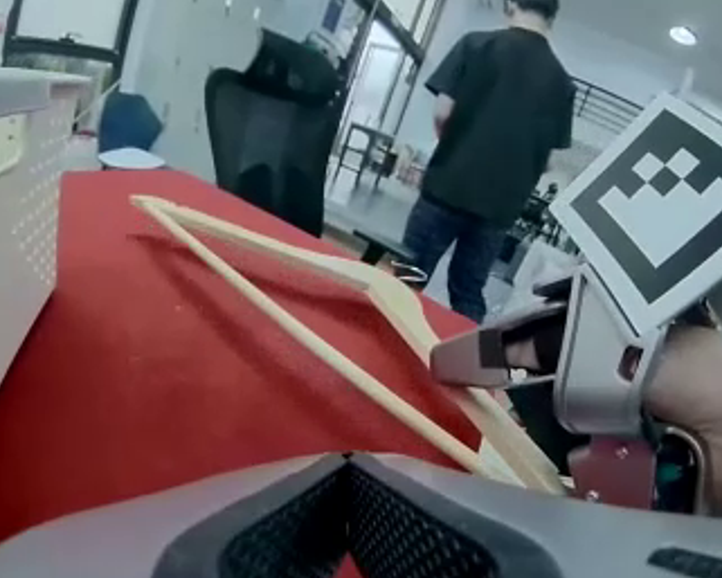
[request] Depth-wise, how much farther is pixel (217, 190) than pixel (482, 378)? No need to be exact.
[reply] 352 mm
